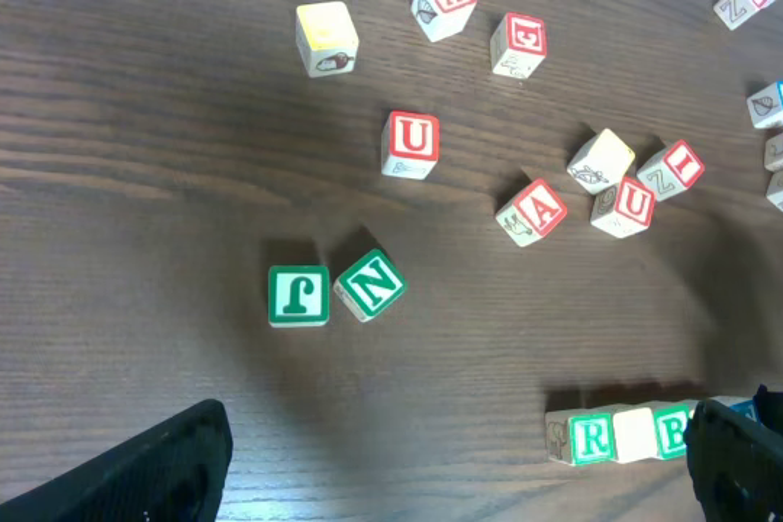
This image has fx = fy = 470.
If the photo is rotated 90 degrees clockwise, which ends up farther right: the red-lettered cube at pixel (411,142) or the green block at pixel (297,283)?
the red-lettered cube
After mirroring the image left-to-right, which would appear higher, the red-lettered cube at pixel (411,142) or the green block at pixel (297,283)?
the red-lettered cube
